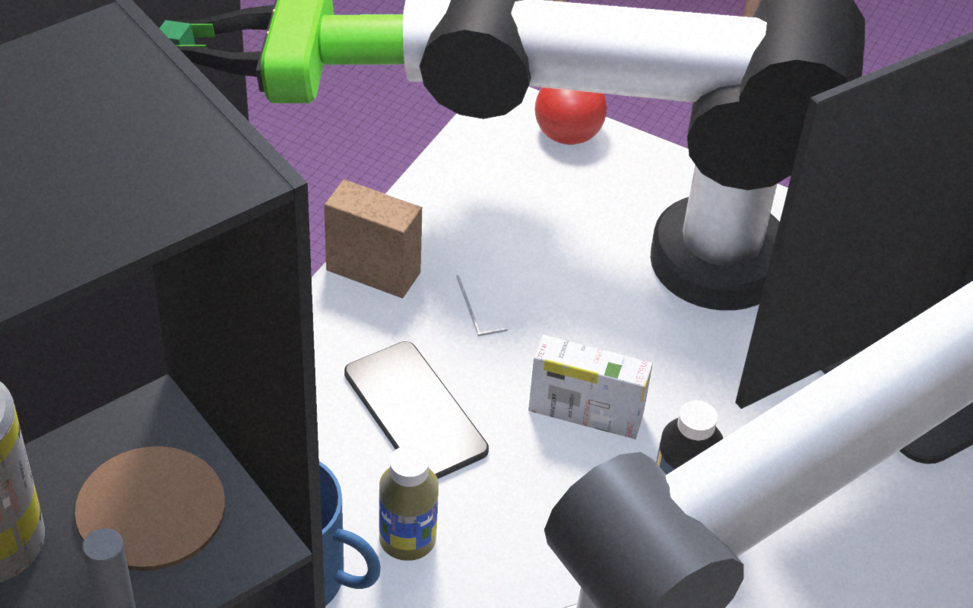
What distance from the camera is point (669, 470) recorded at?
4.425 ft

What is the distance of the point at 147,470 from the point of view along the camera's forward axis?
1017mm

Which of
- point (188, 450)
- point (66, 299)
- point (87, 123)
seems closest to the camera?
point (66, 299)

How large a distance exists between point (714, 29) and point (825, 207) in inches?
10.07

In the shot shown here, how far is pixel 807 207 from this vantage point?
1.20m

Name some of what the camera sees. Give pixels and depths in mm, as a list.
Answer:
- box [589,386]: 1410 mm
- hex key [472,313]: 1529 mm

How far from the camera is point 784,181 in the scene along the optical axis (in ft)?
10.09

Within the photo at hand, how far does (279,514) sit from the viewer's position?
1005mm

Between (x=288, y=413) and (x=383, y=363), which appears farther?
(x=383, y=363)

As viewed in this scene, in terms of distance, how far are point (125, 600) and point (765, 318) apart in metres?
0.56

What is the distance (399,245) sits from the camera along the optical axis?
1.49 metres

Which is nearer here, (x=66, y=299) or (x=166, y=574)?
(x=66, y=299)

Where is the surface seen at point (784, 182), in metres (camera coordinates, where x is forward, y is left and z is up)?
(3.074, -0.548, 0.224)

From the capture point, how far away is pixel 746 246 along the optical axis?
1.53 m

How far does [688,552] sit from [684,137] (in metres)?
2.27

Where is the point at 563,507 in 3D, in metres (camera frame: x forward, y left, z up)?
(0.971, -0.045, -0.118)

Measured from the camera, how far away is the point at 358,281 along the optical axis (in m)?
1.55

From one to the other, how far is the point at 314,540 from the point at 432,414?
0.47 metres
